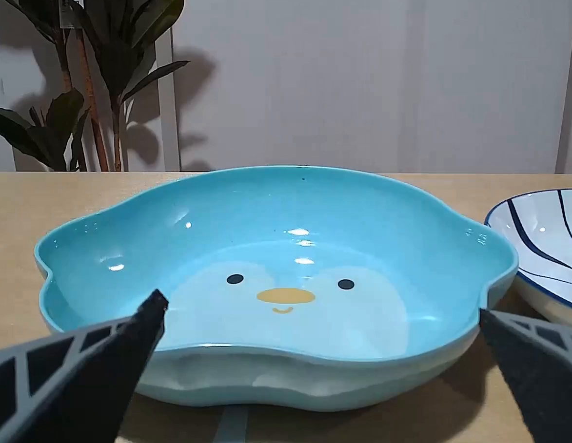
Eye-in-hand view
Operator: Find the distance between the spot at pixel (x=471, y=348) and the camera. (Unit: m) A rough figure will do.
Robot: 0.2m
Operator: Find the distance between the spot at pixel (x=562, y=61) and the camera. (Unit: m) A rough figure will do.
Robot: 1.4m
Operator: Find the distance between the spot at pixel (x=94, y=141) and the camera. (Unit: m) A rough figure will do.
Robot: 1.4m
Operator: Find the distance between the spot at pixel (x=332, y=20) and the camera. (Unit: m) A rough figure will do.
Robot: 1.5m
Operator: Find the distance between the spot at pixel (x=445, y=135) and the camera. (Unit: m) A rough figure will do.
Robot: 1.5m
